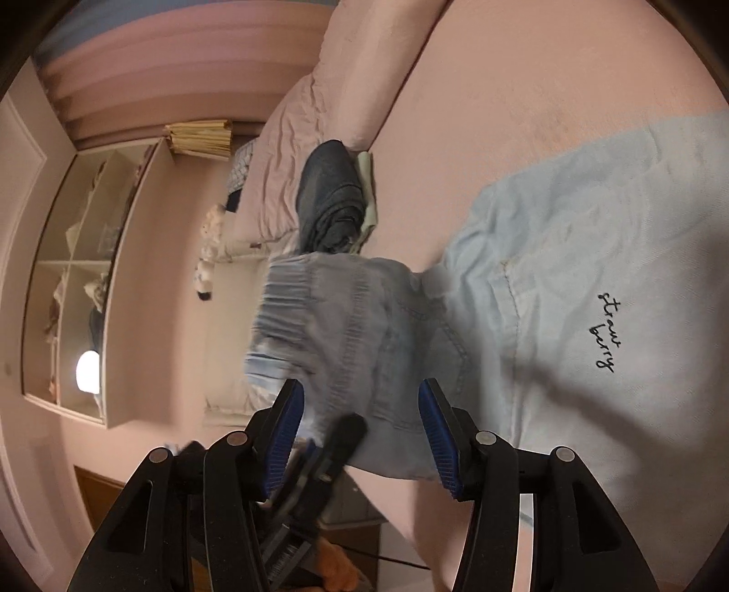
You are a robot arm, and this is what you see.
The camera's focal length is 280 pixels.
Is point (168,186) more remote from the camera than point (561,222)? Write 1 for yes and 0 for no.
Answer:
1
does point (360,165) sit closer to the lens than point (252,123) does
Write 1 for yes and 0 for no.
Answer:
1
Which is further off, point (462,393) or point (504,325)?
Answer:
point (462,393)
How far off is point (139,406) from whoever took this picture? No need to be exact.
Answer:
about 109cm
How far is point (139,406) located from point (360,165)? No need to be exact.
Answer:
about 157cm
